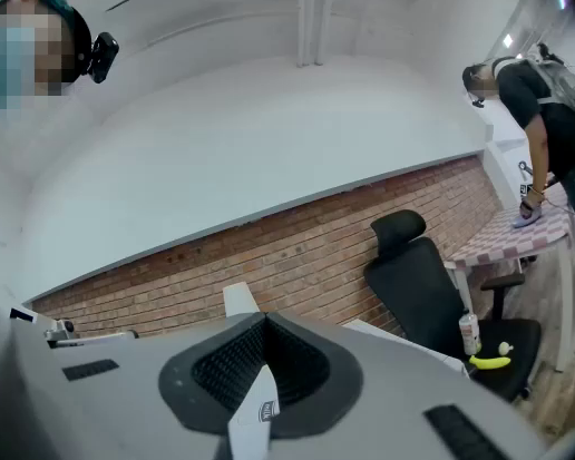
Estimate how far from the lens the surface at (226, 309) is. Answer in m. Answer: 0.672
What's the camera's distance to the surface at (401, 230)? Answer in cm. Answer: 78.6
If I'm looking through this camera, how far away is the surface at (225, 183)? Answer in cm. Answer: 84.4
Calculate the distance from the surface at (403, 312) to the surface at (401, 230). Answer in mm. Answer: 396
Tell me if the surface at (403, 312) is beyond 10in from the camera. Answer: Yes.
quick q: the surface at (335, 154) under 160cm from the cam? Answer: Yes.
